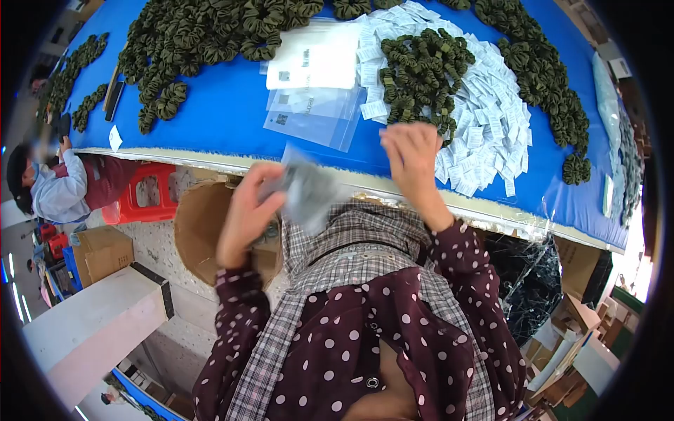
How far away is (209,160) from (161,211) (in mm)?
1011

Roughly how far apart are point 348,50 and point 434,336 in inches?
19.50

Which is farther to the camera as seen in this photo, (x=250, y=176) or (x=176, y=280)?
(x=176, y=280)

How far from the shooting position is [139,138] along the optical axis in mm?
419

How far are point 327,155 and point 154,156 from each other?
1.543 ft

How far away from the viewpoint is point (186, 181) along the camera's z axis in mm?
1163

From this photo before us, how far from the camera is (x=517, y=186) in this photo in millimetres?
374

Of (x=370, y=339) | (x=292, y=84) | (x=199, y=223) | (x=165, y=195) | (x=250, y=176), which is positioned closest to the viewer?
(x=370, y=339)

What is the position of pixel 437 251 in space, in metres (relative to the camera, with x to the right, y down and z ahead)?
(0.200, 0.085, 0.359)

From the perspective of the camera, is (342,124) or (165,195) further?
(165,195)

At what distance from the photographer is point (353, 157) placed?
1.322 ft

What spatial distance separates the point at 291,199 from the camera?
1.104 ft

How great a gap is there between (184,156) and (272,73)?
0.28 m

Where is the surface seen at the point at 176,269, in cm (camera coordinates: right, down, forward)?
(-110.8, 45.6, 122.1)

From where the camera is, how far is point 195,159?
42.2 cm

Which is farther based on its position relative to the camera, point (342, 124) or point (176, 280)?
point (176, 280)

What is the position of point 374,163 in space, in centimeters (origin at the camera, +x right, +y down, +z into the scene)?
(8.7, -8.2, 40.1)

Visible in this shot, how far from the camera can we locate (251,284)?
35.7 cm

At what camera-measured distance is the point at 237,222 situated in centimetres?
30.5

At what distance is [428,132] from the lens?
290mm

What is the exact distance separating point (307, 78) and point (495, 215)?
513mm

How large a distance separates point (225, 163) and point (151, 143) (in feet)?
0.90

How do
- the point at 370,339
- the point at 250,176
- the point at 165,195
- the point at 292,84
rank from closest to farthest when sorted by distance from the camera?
the point at 370,339 < the point at 250,176 < the point at 292,84 < the point at 165,195
